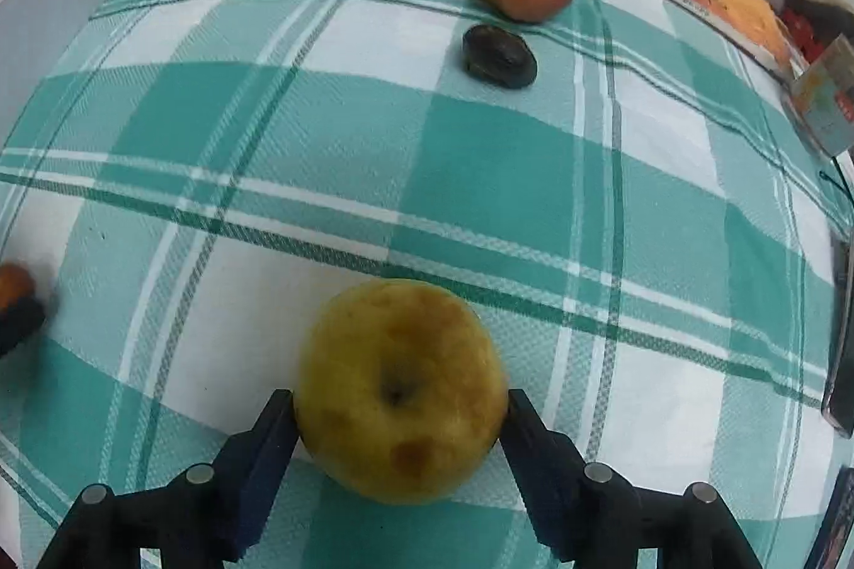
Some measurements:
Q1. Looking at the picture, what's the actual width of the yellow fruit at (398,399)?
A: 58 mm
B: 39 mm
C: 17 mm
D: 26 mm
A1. A

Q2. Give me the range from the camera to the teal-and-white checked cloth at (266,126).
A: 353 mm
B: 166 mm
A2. B

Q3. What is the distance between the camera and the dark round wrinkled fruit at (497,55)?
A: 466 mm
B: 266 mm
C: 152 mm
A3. C

